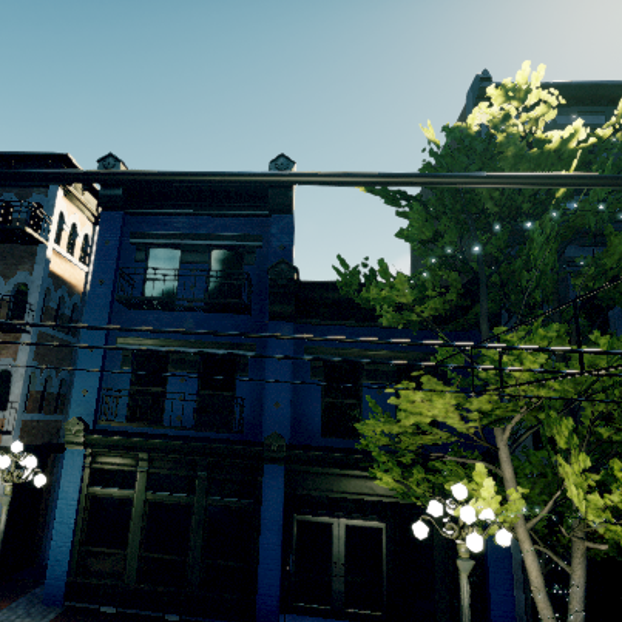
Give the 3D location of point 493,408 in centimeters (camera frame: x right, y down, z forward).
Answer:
(269, 145, 811)

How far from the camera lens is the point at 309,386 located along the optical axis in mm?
12778

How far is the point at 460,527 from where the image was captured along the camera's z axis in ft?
27.6

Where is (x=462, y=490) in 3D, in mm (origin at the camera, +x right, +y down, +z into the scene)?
(2335, 2839, 8537)

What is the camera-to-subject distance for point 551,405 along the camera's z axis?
932 centimetres

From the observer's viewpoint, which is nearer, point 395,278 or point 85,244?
point 395,278

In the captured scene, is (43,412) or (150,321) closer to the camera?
(150,321)

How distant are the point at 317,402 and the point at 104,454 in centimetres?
556

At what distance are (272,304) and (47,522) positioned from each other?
9.93m

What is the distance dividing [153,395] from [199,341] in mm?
1892

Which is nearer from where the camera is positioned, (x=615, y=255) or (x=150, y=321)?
(x=615, y=255)

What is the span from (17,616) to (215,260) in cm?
949

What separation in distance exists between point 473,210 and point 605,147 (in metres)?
2.50

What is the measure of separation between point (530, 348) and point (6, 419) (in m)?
13.4

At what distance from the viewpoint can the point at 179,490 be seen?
476 inches

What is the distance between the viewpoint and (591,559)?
480 inches

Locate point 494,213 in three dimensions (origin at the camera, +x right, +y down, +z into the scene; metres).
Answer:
(3.72, -2.06, 10.86)

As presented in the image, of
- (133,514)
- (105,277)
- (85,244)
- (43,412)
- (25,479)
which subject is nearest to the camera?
(25,479)

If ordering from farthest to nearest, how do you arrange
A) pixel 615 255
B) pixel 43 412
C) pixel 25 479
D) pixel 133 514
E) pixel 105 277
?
pixel 43 412, pixel 105 277, pixel 133 514, pixel 25 479, pixel 615 255

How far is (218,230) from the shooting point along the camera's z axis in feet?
44.7

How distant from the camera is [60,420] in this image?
15.1 metres

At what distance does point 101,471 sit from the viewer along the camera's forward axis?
12084 mm

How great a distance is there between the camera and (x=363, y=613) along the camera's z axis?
12.5 m
